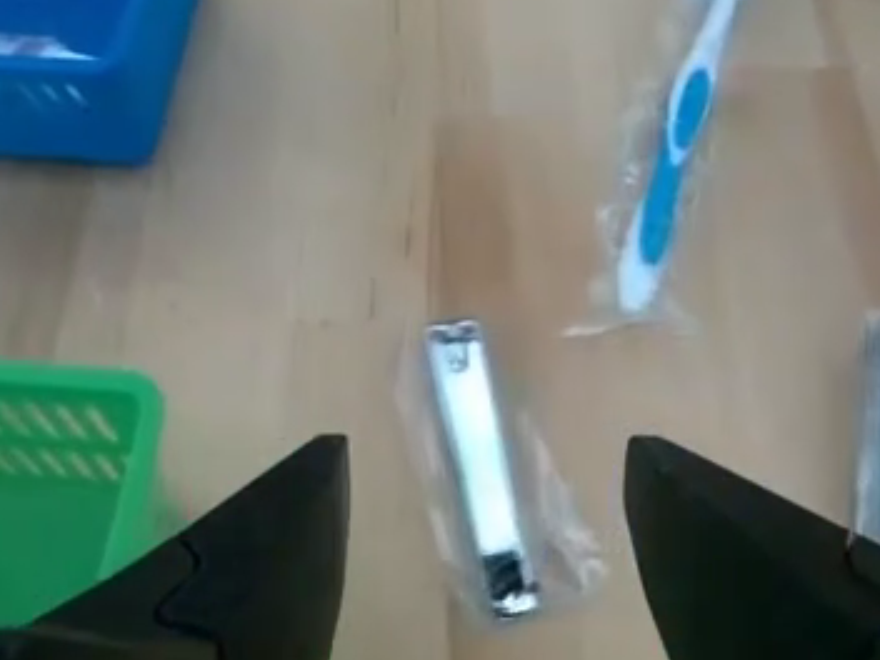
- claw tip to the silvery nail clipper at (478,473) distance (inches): 4
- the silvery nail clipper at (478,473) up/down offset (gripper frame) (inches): 2 down
